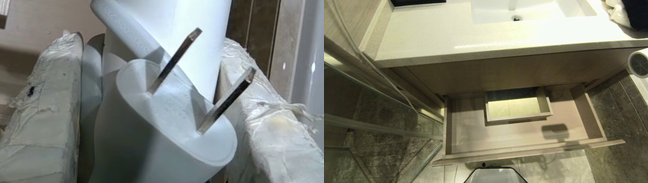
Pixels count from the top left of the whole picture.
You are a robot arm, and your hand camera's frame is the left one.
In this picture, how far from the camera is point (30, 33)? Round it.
69 centimetres
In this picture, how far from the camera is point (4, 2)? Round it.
56 centimetres
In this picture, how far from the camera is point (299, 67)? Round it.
58 centimetres
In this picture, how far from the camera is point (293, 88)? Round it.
58 centimetres
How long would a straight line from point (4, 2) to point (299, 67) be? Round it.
47 centimetres
